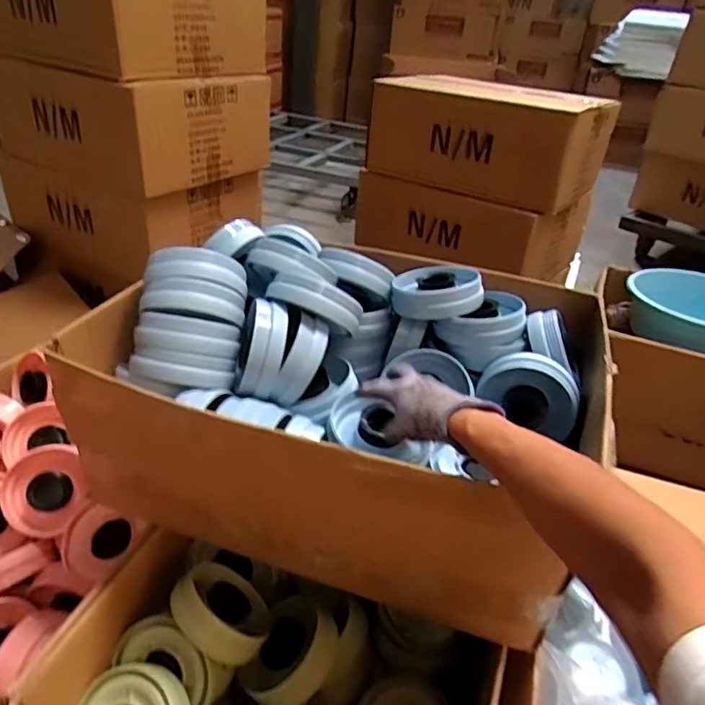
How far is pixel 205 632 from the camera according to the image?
0.659 metres

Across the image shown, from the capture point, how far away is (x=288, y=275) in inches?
29.47

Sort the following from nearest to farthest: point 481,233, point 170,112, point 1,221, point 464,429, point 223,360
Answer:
point 464,429 → point 223,360 → point 170,112 → point 481,233 → point 1,221

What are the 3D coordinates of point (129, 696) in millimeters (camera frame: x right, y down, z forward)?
(-255, 393, 629)

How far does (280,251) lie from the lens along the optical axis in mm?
770

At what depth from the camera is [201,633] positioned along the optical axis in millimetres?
658

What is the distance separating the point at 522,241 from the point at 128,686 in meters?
1.324

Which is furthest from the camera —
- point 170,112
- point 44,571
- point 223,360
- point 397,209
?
point 397,209

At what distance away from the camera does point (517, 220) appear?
1.487 meters

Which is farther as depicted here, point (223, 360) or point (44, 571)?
point (44, 571)

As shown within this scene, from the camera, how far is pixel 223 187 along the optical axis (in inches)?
63.02

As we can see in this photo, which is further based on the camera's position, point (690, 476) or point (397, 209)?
point (397, 209)

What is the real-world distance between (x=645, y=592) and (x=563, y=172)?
4.590 ft

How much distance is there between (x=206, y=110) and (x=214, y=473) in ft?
3.717

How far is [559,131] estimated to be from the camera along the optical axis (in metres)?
1.423

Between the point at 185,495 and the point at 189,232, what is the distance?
1.067m

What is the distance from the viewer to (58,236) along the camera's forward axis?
5.362 feet

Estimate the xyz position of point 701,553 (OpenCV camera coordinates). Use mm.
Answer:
(186, 107, 293)

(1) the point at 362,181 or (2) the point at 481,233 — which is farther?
(1) the point at 362,181

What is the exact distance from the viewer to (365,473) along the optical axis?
52.5 centimetres

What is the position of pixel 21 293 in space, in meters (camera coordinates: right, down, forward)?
(-0.984, -0.175, 1.641)

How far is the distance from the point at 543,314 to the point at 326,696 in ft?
1.916

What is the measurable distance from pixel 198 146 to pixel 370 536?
121.3cm
